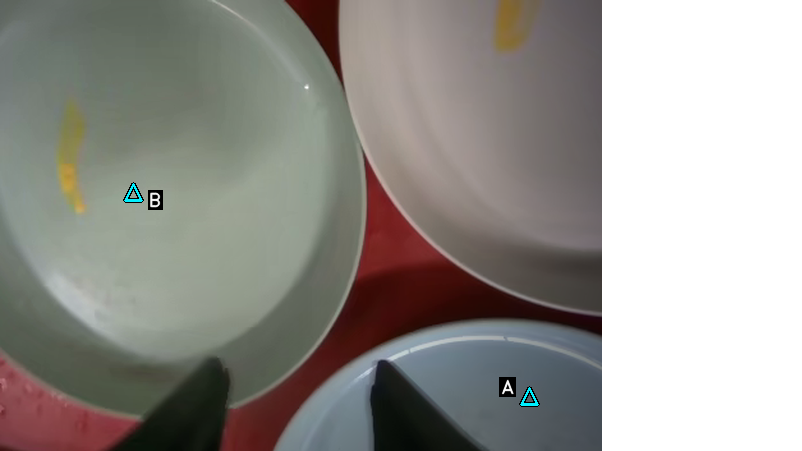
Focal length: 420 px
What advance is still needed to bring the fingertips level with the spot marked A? The approach-axis offset between the TCP and the spot marked A is 0.053 m.
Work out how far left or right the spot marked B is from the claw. For the fingers to line up with the spot marked B, the hand should shift 0.072 m to the left.
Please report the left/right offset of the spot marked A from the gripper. The sideways correction needed to align the end effector with the spot marked A is 0.095 m to the right.
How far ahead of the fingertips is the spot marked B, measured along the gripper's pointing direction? Along the gripper's pointing direction, the spot marked B lies ahead of the fingertips by 0.100 m.
